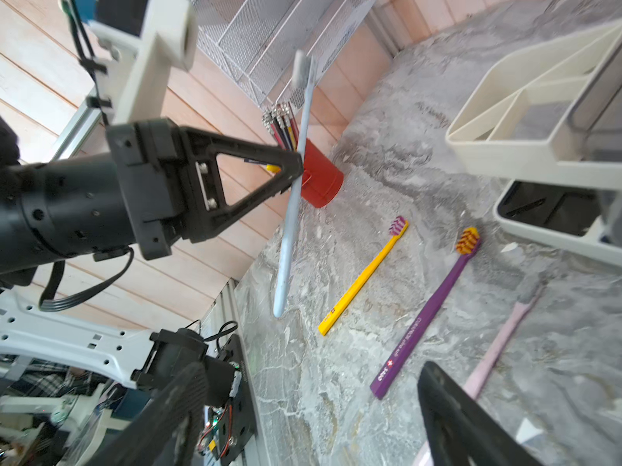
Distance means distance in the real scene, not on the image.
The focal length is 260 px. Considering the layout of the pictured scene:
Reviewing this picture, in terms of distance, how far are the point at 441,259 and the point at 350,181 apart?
10.61 inches

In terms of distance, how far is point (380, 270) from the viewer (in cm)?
33.7

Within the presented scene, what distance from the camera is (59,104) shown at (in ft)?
1.653

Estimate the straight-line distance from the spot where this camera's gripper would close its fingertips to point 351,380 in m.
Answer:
0.223

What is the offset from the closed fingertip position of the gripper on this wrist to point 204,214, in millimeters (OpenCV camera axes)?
(-62, -60, 53)

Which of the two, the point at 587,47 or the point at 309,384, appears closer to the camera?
the point at 587,47

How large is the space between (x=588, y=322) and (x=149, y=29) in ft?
1.057

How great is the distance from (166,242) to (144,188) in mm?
27

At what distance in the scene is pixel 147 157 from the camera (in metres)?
0.130

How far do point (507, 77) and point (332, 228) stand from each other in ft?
1.045

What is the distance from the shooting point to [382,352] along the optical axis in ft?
0.910

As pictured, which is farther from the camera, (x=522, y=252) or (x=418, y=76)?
(x=418, y=76)

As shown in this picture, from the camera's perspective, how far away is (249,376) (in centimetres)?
43.3

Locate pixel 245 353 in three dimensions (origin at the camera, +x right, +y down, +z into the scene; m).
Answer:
(-0.120, 0.205, 0.481)

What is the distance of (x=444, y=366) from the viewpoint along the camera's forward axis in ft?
0.743

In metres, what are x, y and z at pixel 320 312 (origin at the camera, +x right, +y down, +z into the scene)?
(0.014, 0.108, 0.383)

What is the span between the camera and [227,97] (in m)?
0.601

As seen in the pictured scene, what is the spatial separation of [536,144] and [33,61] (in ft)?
2.477

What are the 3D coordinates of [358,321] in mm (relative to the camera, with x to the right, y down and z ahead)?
(58, 102, 322)

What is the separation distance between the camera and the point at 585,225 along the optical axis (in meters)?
0.189

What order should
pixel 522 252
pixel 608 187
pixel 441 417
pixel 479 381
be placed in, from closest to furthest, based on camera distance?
pixel 441 417 < pixel 608 187 < pixel 479 381 < pixel 522 252

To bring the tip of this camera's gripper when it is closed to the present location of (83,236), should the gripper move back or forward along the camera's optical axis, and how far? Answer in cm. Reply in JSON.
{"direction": "forward", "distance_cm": 5.4}

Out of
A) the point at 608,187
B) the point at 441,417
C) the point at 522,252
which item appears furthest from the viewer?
the point at 522,252

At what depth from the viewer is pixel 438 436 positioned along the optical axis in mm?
82

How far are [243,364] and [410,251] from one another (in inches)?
13.36

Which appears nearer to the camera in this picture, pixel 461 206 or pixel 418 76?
pixel 461 206

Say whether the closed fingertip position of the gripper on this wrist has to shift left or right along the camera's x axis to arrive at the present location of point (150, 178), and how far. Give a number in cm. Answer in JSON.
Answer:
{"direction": "left", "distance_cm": 8.1}
